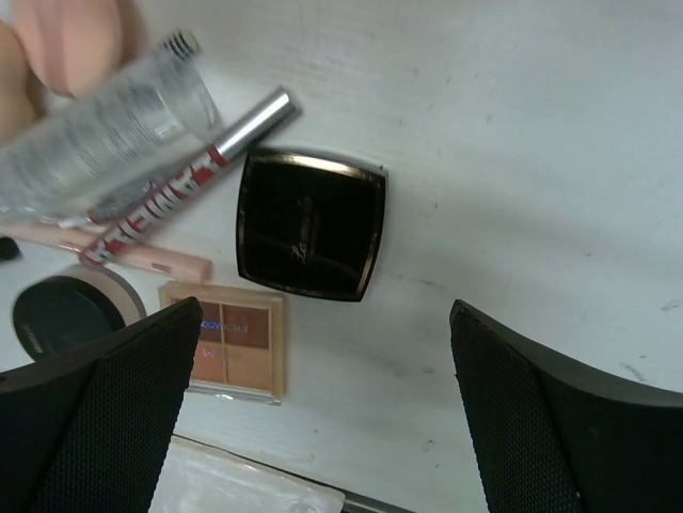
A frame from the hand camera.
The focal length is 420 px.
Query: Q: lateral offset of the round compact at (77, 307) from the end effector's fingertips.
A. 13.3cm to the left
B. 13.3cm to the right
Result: A
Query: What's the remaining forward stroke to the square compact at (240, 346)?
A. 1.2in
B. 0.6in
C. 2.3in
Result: A
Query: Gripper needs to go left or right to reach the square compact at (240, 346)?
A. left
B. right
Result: A
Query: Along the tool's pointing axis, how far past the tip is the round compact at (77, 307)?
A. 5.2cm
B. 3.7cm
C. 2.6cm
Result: B
